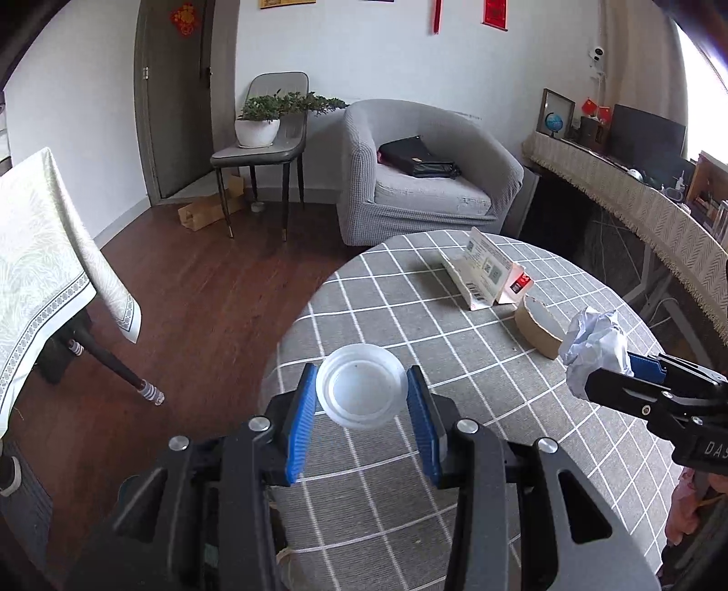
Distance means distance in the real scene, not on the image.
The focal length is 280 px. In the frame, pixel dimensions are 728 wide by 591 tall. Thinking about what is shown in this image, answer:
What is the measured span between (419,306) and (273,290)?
2.852ft

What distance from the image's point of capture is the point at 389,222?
1012 millimetres

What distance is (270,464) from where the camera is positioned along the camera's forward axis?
0.212 feet

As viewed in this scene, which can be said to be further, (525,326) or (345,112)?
(345,112)

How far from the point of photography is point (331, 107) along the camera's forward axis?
3.603ft

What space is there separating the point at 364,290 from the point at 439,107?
1465mm

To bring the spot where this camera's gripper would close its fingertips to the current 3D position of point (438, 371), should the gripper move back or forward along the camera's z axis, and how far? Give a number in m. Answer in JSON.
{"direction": "forward", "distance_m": 0.062}

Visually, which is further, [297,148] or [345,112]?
[297,148]

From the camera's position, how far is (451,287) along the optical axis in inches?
10.51

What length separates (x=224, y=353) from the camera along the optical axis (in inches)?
31.18

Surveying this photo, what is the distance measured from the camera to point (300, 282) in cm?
106.8

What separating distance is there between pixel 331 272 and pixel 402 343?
940mm

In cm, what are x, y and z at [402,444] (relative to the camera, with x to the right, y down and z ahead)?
(2.4, 8.5, 15.0)

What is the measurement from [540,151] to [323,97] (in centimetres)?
122.4

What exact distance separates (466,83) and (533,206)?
774 millimetres

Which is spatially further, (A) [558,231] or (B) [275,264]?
(A) [558,231]

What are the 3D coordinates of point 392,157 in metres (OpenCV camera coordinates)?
(0.137, -0.648, 1.132)

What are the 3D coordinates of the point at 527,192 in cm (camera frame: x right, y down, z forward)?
(91.4, -60.2, 126.5)

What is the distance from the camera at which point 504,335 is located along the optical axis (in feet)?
0.734

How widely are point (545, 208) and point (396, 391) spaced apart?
1603mm

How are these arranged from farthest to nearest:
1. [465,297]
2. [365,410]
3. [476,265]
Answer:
[476,265] > [465,297] > [365,410]

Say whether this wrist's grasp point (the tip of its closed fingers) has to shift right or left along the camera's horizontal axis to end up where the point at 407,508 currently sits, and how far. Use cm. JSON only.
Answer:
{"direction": "right", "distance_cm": 2.5}

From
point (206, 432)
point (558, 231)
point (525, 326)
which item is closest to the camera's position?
point (525, 326)

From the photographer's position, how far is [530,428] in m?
0.158

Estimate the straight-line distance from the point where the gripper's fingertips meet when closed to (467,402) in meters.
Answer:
0.092

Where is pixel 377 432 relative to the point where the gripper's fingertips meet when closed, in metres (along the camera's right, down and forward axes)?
(0.010, 0.044, 0.025)

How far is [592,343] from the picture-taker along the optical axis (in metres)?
0.112
